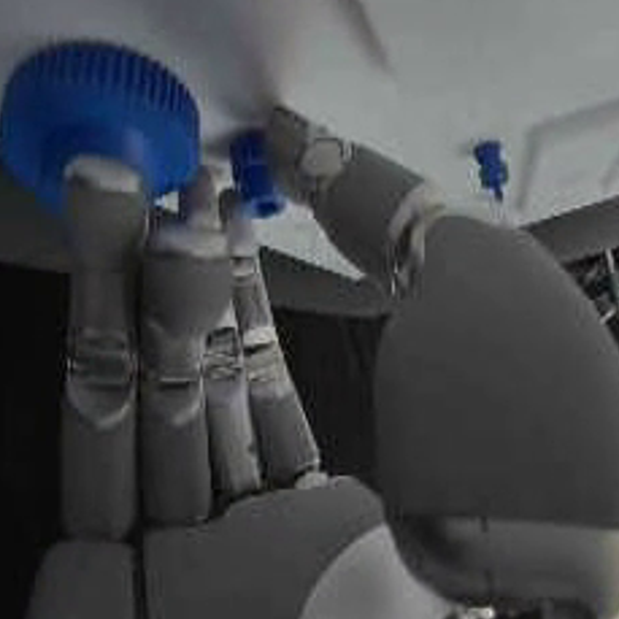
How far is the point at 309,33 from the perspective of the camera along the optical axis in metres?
0.084

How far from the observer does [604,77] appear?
3.94 inches

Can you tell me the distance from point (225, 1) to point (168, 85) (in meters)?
0.025

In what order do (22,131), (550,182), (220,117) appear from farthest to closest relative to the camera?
(550,182), (220,117), (22,131)

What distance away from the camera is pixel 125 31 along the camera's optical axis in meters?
0.072

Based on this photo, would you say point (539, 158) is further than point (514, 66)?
Yes

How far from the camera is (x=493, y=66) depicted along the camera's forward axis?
9.7 centimetres

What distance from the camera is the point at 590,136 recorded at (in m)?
0.127

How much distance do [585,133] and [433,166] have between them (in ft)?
0.239

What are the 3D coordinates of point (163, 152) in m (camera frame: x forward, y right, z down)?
(0.096, -0.042, -0.035)

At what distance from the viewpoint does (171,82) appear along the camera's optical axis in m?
0.087

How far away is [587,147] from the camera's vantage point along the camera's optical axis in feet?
0.450

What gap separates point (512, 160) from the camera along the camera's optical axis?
16.2 centimetres

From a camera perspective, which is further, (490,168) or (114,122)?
(490,168)

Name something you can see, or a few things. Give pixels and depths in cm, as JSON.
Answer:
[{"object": "round blue toothed gear", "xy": [95, 122], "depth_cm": 7.9}]

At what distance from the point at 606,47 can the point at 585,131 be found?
44mm

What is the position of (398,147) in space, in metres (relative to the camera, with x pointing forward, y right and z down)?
(0.143, 0.037, -0.054)

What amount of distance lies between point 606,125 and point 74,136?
7.89 inches
